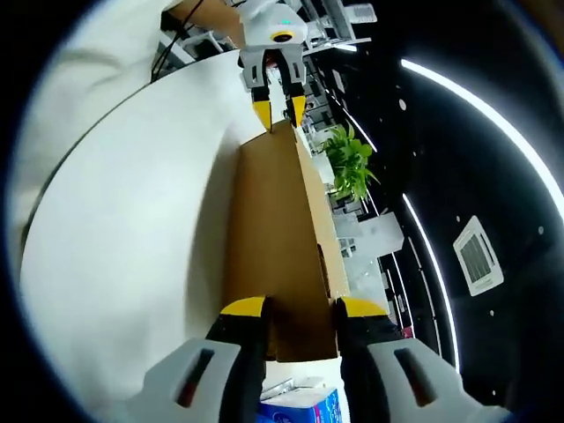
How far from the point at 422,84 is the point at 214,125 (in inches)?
124.31

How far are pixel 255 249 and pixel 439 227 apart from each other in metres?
3.71

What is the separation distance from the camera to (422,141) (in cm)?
250.6

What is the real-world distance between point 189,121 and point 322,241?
0.19m

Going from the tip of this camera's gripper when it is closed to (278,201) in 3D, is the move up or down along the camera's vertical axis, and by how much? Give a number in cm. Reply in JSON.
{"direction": "up", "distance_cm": 6.8}

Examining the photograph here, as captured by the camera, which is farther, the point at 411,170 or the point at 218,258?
the point at 411,170

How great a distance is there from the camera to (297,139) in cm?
23.6

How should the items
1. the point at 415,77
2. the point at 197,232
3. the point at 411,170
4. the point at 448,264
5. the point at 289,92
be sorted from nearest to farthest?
the point at 197,232, the point at 289,92, the point at 415,77, the point at 448,264, the point at 411,170

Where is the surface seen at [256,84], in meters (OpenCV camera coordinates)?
(-0.055, -0.174, 0.200)

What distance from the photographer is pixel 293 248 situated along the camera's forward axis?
14.0cm

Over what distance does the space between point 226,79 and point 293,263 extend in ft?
1.24

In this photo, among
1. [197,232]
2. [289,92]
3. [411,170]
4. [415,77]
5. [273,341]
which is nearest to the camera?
[273,341]

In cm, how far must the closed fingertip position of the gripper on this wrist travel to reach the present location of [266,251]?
4.9

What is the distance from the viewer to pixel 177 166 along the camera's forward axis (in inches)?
5.41

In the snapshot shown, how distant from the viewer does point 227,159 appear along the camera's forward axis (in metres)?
0.23

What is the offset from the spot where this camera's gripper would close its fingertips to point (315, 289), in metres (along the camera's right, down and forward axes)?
(0.001, -0.006, -0.014)

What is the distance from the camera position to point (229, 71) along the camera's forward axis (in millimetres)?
315

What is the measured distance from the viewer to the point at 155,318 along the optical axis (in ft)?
0.25

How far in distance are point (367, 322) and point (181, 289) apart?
12.1 cm

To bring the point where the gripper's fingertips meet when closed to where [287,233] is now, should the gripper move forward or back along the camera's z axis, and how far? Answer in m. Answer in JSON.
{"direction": "forward", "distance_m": 0.023}

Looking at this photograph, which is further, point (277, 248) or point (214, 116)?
point (214, 116)

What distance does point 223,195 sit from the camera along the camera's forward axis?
0.20 meters

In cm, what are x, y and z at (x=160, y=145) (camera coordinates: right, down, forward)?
(-11.7, -5.9, 12.0)

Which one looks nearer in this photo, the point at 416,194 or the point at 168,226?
the point at 168,226

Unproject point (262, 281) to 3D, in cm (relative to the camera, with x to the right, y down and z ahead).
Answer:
(-2.7, 5.2, 13.6)

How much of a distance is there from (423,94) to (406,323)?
5.72 meters

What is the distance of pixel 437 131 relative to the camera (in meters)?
2.01
